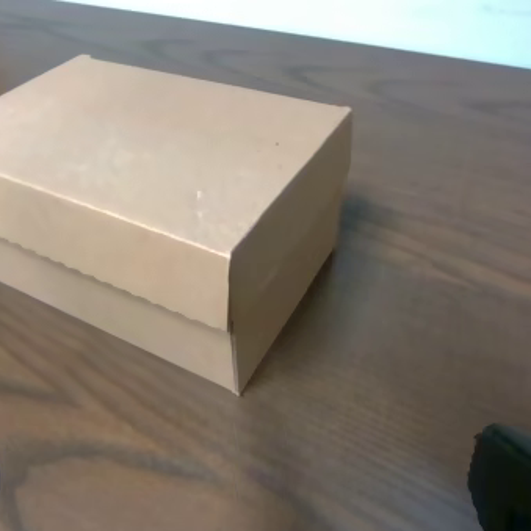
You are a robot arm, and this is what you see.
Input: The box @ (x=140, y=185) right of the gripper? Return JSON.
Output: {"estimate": false}
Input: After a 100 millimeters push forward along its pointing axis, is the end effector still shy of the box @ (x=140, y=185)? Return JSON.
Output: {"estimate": true}
